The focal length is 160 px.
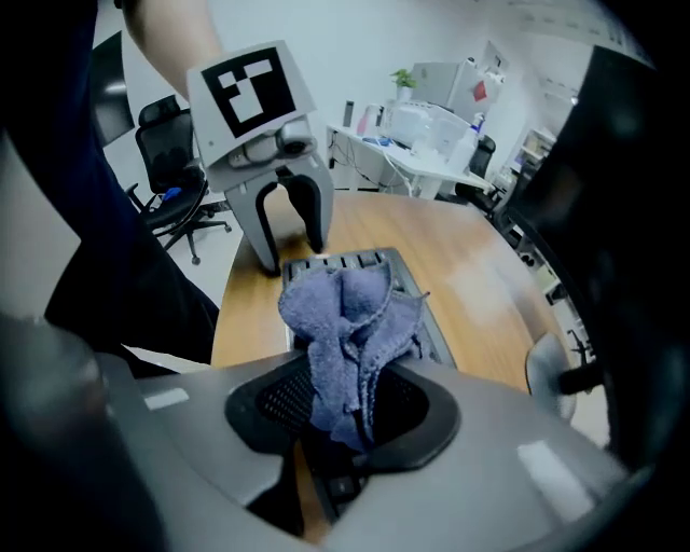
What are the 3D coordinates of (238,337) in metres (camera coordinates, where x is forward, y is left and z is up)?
(0.130, 0.101, -0.063)

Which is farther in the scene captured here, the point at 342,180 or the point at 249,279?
the point at 342,180

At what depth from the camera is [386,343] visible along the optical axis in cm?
8.1

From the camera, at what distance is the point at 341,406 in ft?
0.237

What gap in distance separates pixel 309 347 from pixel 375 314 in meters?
0.041

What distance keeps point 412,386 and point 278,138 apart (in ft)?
0.586

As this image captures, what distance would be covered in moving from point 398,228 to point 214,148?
271mm

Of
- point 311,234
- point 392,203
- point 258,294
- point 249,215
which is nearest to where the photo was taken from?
point 249,215

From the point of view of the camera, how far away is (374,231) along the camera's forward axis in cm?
26.0

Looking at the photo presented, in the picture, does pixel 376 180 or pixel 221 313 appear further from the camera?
pixel 376 180

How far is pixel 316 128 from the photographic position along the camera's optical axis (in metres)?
1.126

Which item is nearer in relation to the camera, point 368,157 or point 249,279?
point 249,279

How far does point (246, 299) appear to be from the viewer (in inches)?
6.10

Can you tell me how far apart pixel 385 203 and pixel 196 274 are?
1.303m

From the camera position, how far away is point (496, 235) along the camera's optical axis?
1.147ft

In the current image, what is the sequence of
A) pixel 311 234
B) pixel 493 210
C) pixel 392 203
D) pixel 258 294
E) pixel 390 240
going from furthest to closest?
pixel 493 210 > pixel 392 203 > pixel 390 240 > pixel 311 234 > pixel 258 294

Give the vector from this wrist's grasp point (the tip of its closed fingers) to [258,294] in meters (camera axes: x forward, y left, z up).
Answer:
(0.054, 0.087, 0.027)

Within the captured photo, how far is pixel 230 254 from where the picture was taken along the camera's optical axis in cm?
105.9

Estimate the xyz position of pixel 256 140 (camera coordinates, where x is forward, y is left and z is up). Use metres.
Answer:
(0.096, 0.070, 0.101)

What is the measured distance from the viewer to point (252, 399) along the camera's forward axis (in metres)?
0.047

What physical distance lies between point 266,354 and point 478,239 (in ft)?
1.440

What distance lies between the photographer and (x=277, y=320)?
0.486 feet

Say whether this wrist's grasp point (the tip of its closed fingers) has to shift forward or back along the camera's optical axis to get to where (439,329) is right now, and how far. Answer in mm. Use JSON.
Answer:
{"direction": "forward", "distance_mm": 37}

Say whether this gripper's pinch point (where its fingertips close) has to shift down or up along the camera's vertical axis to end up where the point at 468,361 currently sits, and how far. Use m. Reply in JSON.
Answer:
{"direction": "down", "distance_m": 0.051}

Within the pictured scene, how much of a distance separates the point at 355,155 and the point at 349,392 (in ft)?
5.666

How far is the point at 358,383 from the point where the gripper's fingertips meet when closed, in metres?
0.034

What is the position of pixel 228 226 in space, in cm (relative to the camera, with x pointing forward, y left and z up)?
(117.6, 100.1, 37.1)
